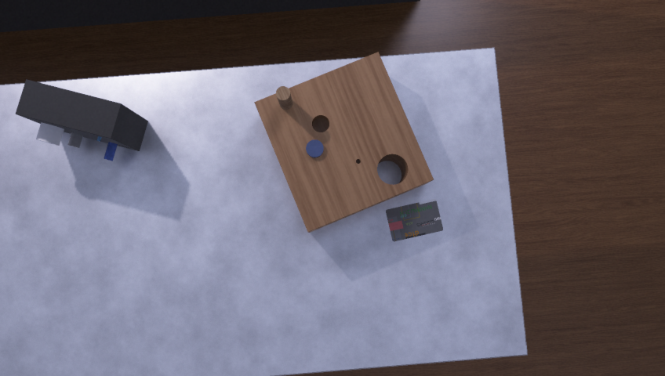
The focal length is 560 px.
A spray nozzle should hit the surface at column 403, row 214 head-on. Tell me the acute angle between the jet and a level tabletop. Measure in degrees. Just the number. 90
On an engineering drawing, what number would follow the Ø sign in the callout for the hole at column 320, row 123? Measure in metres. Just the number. 0.027
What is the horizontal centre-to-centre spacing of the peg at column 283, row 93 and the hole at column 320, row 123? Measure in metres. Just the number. 0.062
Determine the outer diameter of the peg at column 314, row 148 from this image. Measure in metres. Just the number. 0.027
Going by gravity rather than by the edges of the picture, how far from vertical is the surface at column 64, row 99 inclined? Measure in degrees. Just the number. 90
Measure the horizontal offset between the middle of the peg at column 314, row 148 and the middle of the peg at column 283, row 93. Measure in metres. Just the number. 0.084
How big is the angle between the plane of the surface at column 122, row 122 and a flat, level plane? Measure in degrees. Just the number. 90
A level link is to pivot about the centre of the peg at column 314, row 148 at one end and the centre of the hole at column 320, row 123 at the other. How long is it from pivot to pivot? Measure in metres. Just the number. 0.040
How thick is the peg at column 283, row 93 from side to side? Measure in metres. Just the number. 0.021
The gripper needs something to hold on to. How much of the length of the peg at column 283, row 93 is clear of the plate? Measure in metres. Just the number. 0.061
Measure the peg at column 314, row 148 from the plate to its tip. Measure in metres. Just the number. 0.006
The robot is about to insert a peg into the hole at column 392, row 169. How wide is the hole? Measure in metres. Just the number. 0.047
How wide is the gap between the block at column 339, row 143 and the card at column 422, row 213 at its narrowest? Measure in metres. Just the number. 0.014
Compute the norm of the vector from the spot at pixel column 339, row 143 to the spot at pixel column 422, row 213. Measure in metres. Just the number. 0.188
